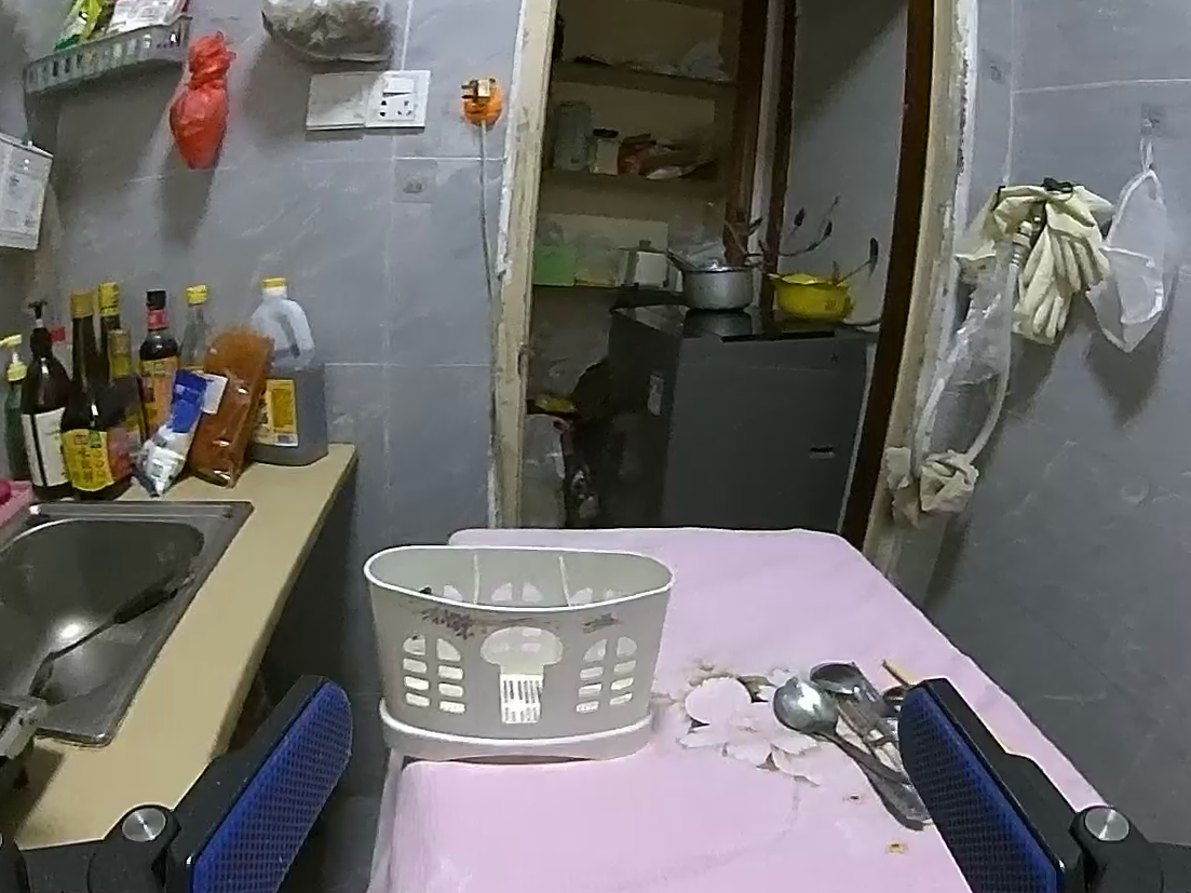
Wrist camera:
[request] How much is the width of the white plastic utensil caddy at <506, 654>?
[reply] 17.2 centimeters
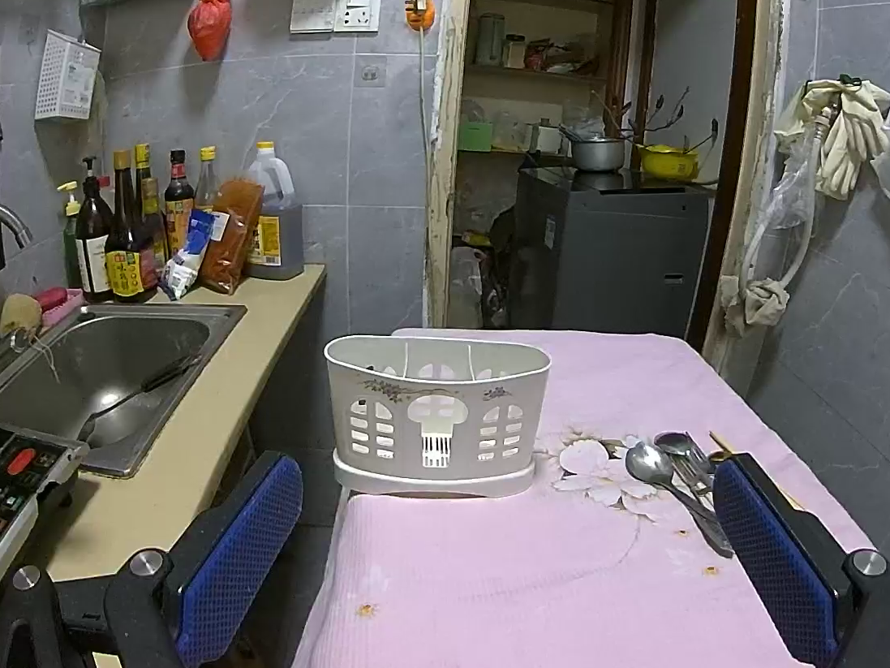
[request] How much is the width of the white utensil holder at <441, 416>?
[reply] 17.3 centimeters
